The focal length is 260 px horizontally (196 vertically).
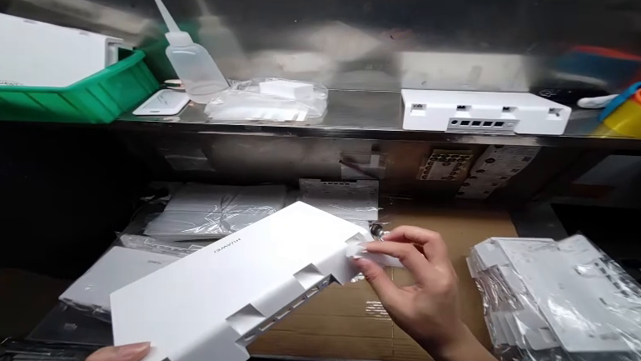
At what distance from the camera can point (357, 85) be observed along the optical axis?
49.6 cm

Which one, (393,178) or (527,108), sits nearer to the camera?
(527,108)

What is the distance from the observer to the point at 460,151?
1.835ft

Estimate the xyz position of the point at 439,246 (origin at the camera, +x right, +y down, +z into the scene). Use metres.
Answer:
(0.105, 0.077, 0.213)

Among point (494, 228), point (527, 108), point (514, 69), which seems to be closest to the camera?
point (527, 108)

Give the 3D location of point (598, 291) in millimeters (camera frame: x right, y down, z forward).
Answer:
(446, 236, 339)

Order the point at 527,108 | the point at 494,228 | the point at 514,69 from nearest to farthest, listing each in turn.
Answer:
1. the point at 527,108
2. the point at 514,69
3. the point at 494,228

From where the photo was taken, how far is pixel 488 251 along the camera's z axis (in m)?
0.441

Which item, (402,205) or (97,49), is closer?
(97,49)

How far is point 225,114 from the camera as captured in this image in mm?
439

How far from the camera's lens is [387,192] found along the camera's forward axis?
728mm

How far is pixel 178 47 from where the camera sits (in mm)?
428

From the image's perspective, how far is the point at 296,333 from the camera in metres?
0.481

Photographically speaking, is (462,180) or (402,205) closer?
(462,180)

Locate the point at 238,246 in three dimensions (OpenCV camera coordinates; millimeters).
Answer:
(-90, 98, 299)

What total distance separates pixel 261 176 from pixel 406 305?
2.184 feet

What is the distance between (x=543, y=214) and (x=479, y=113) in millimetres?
569

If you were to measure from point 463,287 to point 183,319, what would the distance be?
558 mm

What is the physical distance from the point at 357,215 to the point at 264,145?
44.4 centimetres

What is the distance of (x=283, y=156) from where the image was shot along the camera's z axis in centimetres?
85.5

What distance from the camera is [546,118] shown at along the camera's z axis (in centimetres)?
32.6

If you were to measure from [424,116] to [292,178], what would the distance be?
1.570 feet

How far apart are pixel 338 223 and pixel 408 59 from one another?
43.3 centimetres
